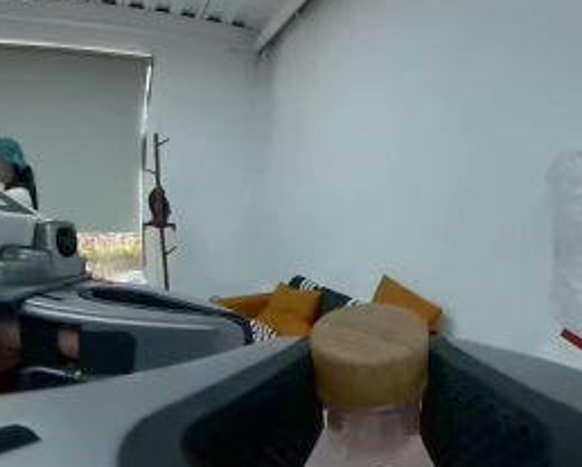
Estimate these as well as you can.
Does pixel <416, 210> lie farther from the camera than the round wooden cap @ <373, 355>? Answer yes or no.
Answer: yes
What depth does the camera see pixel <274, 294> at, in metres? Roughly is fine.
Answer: About 2.58 m from the camera.
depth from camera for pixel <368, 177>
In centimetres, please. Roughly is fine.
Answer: About 174 cm.
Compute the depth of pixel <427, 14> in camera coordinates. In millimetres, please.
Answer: Roughly 1243 mm from the viewpoint.
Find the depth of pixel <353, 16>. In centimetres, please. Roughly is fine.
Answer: The depth is 180 cm.
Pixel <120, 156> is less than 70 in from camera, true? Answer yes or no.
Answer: no
